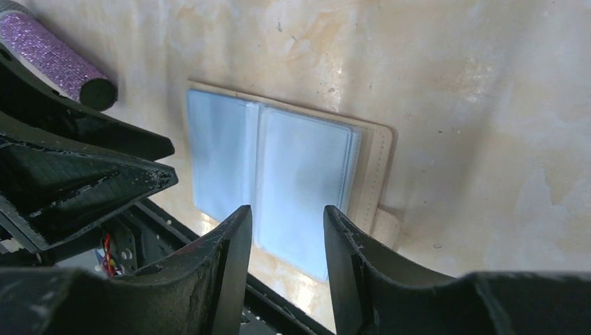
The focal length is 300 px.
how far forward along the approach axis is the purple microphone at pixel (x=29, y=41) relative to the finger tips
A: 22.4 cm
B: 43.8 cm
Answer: A
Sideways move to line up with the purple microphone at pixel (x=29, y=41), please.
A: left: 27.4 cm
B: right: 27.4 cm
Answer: A
